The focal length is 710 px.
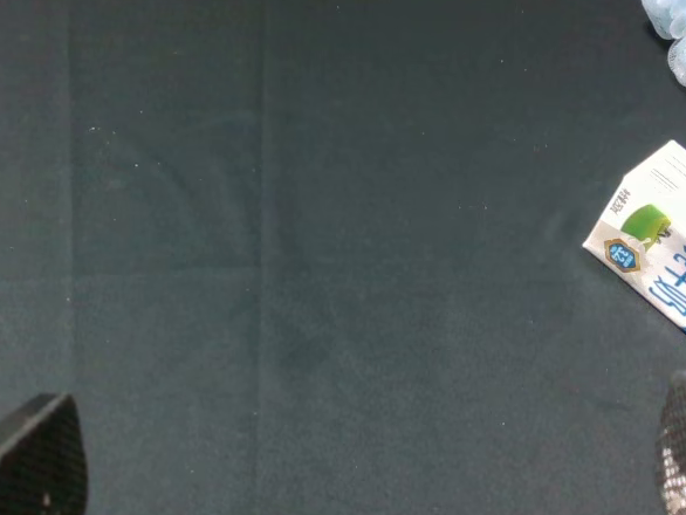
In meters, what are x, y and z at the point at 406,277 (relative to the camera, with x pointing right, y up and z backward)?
(0.035, -0.011, -0.390)

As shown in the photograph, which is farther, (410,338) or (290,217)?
(290,217)

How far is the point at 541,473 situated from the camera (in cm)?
33.8

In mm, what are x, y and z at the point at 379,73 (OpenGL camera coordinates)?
(24, 121, -469)

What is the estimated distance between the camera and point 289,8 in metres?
0.498

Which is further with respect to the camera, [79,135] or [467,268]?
[79,135]

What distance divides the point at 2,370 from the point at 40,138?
0.492 ft

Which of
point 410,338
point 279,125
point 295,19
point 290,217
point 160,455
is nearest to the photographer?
point 160,455

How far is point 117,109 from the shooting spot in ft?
1.466

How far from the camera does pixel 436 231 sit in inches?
15.99

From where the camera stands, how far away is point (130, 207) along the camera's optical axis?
0.409 m

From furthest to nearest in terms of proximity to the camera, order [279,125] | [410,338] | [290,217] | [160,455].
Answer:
[279,125] → [290,217] → [410,338] → [160,455]

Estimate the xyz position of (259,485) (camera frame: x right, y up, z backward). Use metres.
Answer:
(-0.039, -0.105, -0.331)

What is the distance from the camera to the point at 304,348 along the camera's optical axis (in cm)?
36.7

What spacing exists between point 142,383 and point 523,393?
190 mm

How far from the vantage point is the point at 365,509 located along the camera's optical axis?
32.7cm

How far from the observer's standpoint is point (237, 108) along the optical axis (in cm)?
45.0

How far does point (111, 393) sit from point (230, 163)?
0.152 meters

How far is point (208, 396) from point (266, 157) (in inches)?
5.98

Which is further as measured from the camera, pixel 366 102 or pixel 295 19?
pixel 295 19

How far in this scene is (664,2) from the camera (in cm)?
45.2

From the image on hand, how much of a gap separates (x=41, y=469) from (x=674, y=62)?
0.468 m

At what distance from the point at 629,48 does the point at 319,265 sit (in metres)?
0.268
